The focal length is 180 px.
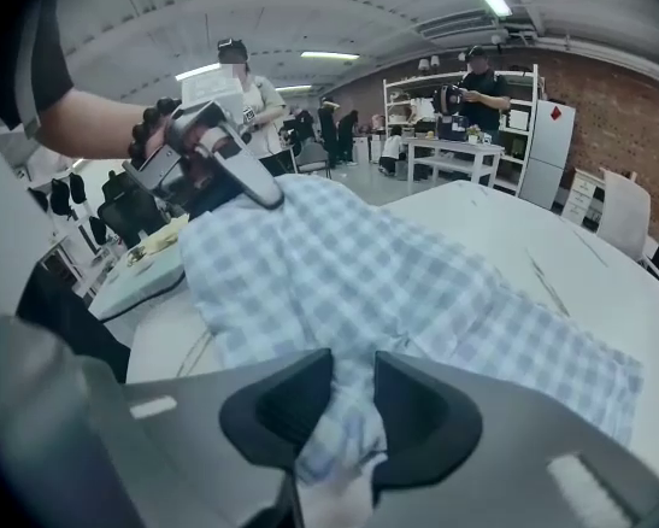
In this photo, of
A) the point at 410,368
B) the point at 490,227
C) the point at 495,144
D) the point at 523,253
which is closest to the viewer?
the point at 410,368

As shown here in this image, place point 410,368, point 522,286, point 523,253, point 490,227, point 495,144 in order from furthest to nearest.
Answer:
point 495,144 → point 490,227 → point 523,253 → point 522,286 → point 410,368

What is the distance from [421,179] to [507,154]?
154.5 cm

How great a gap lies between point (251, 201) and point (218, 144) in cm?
6.6

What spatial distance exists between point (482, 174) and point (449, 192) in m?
1.507

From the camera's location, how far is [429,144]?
1.283 m

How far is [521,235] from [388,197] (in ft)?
7.921

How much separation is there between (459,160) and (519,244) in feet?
6.316

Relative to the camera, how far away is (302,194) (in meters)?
0.180

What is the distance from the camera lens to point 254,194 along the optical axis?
0.523ft

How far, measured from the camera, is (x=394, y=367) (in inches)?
3.13

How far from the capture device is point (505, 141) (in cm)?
167.8

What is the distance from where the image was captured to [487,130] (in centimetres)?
103.6

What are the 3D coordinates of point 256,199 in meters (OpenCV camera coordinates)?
(-0.070, -0.060, 0.162)

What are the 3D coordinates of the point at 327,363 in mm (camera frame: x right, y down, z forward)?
(-3, 60, 103)

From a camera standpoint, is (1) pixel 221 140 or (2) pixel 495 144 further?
(2) pixel 495 144

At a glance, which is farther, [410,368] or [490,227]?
[490,227]

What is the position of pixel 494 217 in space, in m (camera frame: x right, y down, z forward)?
(0.266, -0.077, 0.218)

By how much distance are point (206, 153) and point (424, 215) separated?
29.2 cm

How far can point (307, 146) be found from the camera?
90.56 inches

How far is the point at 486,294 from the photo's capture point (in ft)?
0.393

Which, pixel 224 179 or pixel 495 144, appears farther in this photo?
pixel 495 144

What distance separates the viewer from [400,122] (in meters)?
3.181
